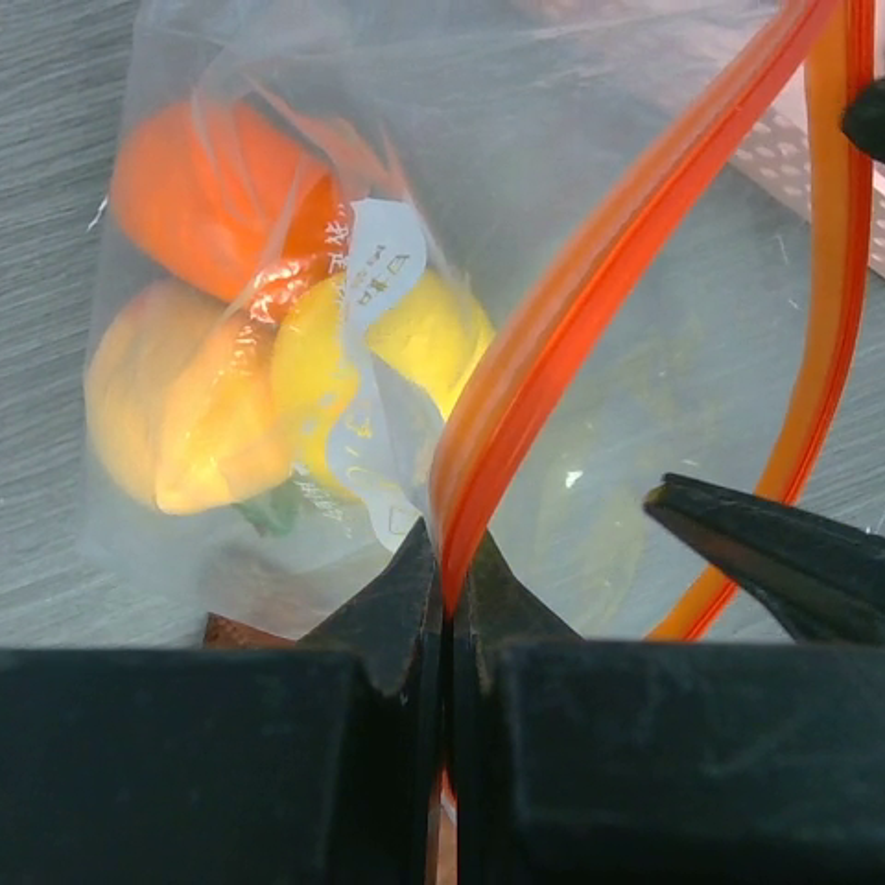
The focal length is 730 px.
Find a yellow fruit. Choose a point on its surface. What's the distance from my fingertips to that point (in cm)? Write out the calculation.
Where the fingertips would meet: at (447, 528), depth ~ 14.9 cm
Yellow fruit: at (185, 434), depth ~ 26.1 cm
Forward = object depth - fingertip depth = 26.1 - 14.9 = 11.2 cm
Right of the fingertips ~ -9.6 cm
Down from the fingertips ~ -2.1 cm
Total distance = sqrt(forward**2 + right**2 + down**2) = sqrt(11.2**2 + (-9.6)**2 + (-2.1)**2) = 14.9 cm
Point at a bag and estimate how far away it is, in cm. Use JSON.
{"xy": [306, 382], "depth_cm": 26.6}
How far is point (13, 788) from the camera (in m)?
0.03
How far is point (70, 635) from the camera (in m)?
0.33
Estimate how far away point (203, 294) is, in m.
0.28
